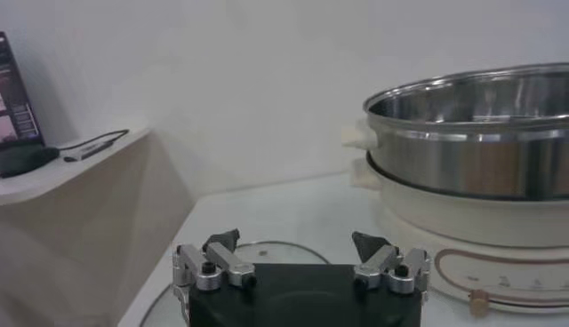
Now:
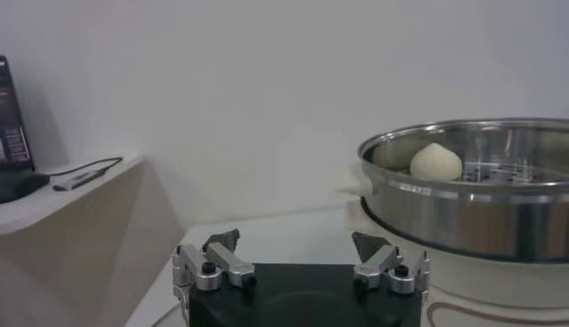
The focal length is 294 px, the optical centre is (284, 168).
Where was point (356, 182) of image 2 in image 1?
[362, 135]
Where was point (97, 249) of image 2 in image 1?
[111, 222]
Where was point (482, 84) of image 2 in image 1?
[493, 37]
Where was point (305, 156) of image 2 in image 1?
[310, 121]
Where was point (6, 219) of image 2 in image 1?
[22, 187]
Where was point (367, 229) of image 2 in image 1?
[373, 184]
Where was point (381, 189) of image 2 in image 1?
[387, 140]
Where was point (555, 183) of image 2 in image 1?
[566, 115]
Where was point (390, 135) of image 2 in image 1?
[396, 91]
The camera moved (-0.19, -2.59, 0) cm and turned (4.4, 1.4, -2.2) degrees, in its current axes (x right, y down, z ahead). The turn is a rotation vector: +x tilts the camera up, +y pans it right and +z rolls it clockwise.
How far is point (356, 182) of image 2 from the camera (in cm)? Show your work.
Match in image 1: (362, 135)
Lens distortion: small
With the camera's turn undone = (362, 135) rotated by (-4.4, -1.4, 2.2) degrees = (355, 161)
Parallax in y = 161 - 182 = -21 px
Pixels from centre = 161 - 168 = -7 px
Depth = (focal length * move down - pixels from centre * move ahead) / parallax = (294 * (-2.59) - (-7) * 0) / (-21) = (-761.46 - 0) / (-21) = -761.46 / (-21) = 36.3 cm
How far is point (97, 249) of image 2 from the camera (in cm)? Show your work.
Match in image 1: (111, 222)
Lens distortion: small
With the camera's turn undone = (111, 222) rotated by (-4.4, -1.4, 2.2) degrees = (96, 240)
Parallax in y = 240 - 249 = -9 px, too small to triangulate
Depth ~ 75.5 cm
